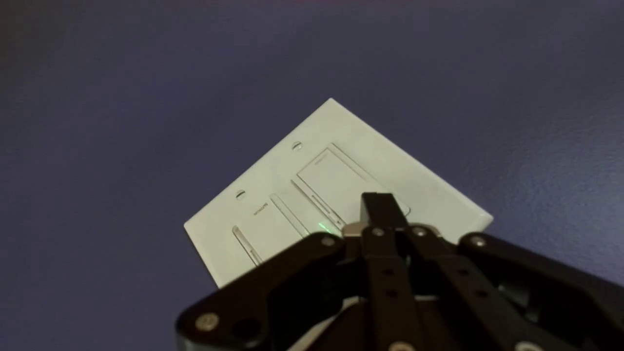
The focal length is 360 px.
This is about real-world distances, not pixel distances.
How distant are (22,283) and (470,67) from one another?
325 mm

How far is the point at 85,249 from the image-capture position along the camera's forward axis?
0.24m

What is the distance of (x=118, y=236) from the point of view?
23.9 cm

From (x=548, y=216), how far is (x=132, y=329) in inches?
8.88

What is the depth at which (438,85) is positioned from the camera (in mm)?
215

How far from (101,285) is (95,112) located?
16.6cm

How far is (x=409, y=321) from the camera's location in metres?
0.08

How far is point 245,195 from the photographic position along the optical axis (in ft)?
0.73

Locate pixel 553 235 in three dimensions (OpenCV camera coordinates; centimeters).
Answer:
(10.8, 2.6, 16.1)

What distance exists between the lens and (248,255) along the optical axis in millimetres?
201

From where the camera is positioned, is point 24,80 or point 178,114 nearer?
point 178,114

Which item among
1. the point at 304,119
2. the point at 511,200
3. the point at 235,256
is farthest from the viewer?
the point at 304,119

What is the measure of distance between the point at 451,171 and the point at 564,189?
1.97 inches

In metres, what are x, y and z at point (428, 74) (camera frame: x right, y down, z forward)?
(0.071, -0.063, 0.221)

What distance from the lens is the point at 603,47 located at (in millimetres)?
191

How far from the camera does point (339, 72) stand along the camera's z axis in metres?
0.24

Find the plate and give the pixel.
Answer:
(341, 122)

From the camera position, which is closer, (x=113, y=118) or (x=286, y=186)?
(x=286, y=186)
